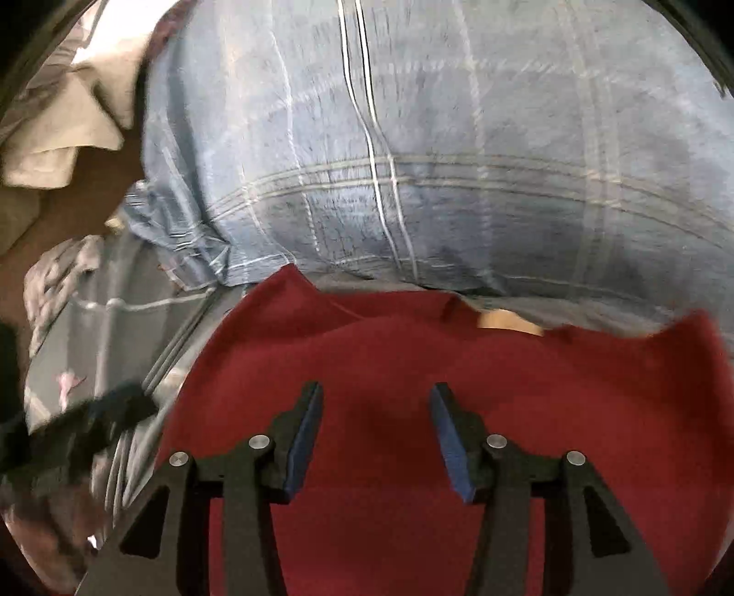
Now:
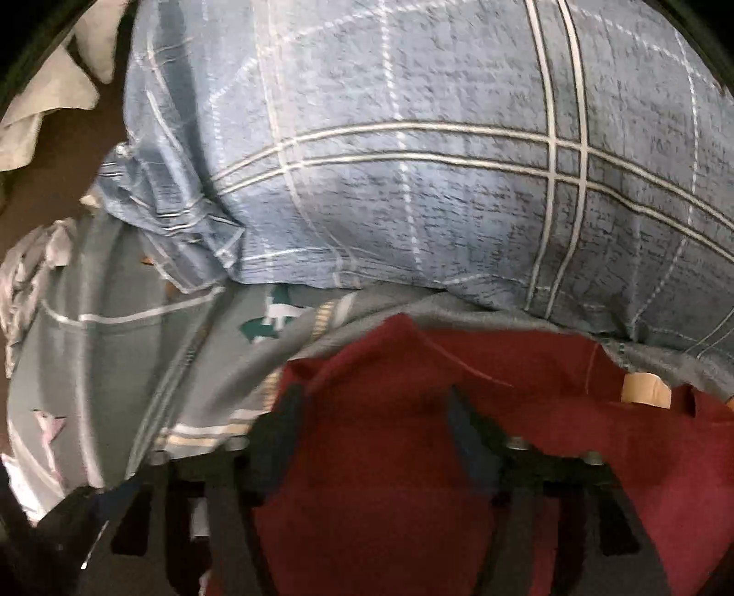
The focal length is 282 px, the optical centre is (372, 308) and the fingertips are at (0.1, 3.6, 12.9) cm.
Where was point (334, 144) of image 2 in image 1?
[269, 186]
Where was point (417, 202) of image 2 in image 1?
[314, 214]
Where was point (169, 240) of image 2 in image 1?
[178, 253]
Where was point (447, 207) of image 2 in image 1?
[328, 214]
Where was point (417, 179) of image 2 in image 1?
[311, 200]
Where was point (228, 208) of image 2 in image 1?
[218, 231]
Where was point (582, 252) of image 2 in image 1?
[411, 224]
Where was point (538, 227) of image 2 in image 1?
[376, 214]
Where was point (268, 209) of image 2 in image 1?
[242, 230]
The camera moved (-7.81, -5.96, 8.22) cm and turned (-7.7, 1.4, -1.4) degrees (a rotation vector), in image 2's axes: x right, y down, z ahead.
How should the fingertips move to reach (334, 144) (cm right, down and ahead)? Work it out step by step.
Match in image 1: (269, 186)
Lens distortion: too large to triangulate
Depth ≈ 13.4 cm
Right of the camera ≈ -2.1 cm
Down from the camera ≈ -8.9 cm
Offset = (right, down, depth) − fingertips = (-2.1, -8.9, 13.4) − (0.1, 3.6, 12.9) = (-2.2, -12.5, 0.5) cm
If I closed now, would that point be between the fingertips? no
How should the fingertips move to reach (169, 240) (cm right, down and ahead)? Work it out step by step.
Match in image 1: (178, 253)
Lens distortion: too large to triangulate
Depth ≈ 22.2 cm
Right of the camera ≈ -20.2 cm
Down from the camera ≈ -6.8 cm
Offset = (right, down, depth) − fingertips = (-20.2, -6.8, 22.2) − (0.1, 3.6, 12.9) = (-20.3, -10.4, 9.3) cm
If I closed now, would that point be between the fingertips? no
